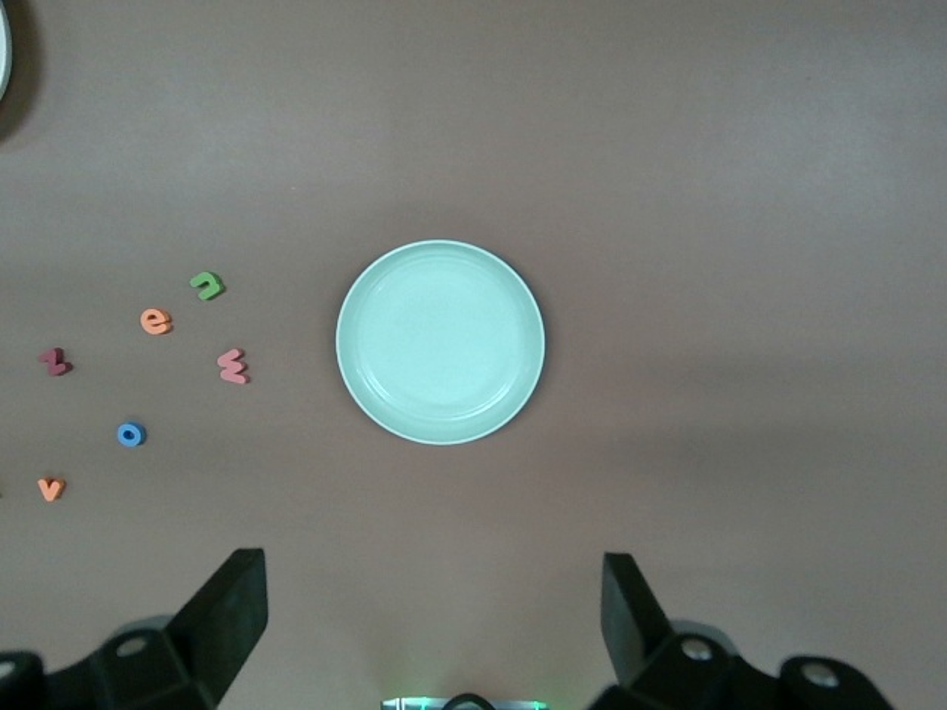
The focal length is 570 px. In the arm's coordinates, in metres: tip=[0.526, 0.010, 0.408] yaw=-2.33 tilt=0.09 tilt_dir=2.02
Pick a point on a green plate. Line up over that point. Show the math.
Green plate: at (440, 340)
Spot straight below the gripper: (475, 336)
Offset right in the image ≈ -0.034 m
Offset up in the image ≈ -0.005 m
Image right, in the arm's axes = (cos(yaw), sin(yaw)) = (cos(-2.33), sin(-2.33)) = (-0.688, -0.725)
Image up, in the arm's axes = (-sin(yaw), cos(yaw)) = (0.725, -0.688)
Move = offset right × image right + offset up × image up = -0.034 × (-0.688, -0.725) + (-0.005) × (0.725, -0.688) = (0.020, 0.028) m
Target = tip + move = (0.526, 0.010) + (0.020, 0.028) = (0.546, 0.038) m
Distance to move = √(0.020² + 0.028²) = 0.034 m
Lined up before moving (within 0.02 m)? 0.034 ≥ 0.02, so no
